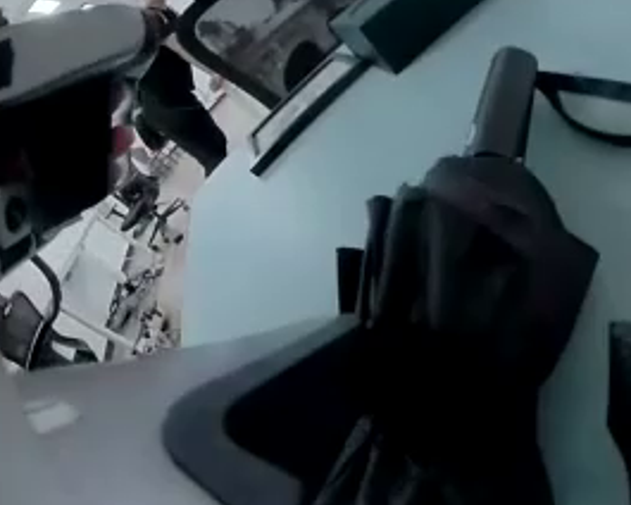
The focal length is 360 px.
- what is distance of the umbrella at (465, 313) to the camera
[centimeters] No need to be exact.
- around 9cm
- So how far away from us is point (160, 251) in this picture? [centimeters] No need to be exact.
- around 412cm
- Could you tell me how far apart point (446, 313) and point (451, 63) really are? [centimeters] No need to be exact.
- around 28cm
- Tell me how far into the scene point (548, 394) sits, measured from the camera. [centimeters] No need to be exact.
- around 11cm
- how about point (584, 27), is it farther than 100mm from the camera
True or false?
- true
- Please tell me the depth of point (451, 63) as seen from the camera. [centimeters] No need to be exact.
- around 28cm
